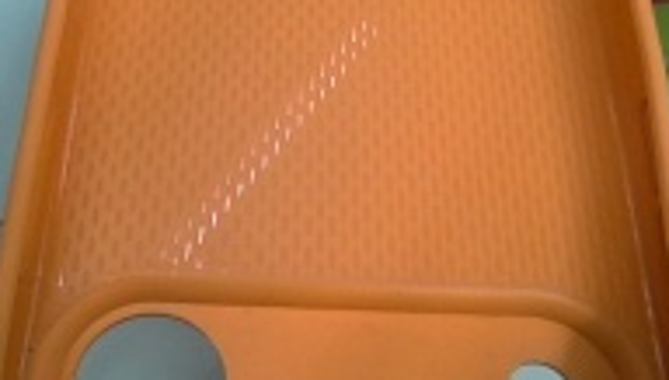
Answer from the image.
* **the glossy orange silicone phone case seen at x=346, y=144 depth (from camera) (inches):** 3.6
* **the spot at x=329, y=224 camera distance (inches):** 3.4
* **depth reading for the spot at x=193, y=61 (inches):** 3.7
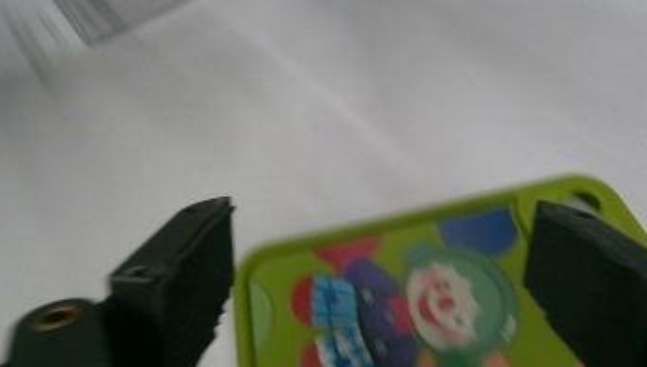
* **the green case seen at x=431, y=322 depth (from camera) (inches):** 5.3
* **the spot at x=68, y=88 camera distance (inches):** 10.0
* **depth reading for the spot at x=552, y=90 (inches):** 8.0
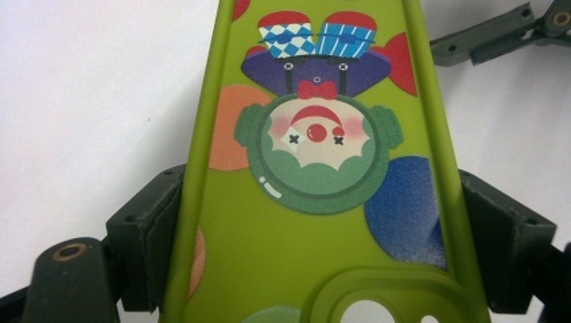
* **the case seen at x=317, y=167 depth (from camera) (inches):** 3.0
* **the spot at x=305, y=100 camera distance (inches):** 3.3
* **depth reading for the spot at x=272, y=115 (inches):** 3.2
